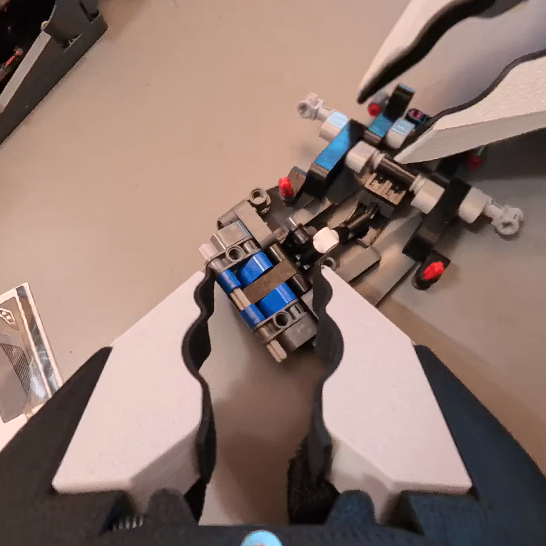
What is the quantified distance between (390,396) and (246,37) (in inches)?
8.10

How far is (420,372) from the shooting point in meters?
0.083

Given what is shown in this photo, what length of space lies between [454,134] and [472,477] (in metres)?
0.120

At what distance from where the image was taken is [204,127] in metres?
0.194

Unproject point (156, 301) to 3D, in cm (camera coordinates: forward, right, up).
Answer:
(16.8, -5.6, -1.5)

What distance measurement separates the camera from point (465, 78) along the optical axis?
0.611ft

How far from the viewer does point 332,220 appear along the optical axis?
16.7cm

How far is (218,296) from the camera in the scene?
165 mm

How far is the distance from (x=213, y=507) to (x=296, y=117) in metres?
0.186

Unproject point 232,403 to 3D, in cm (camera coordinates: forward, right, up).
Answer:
(15.0, -1.8, -5.8)

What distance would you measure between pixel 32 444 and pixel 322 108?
0.563ft

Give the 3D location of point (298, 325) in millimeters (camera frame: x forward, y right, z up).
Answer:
(138, 10, -22)

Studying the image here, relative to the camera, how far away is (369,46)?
198 millimetres

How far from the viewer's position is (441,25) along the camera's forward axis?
139 millimetres

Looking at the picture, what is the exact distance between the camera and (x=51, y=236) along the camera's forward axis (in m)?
0.184

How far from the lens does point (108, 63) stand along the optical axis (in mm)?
213
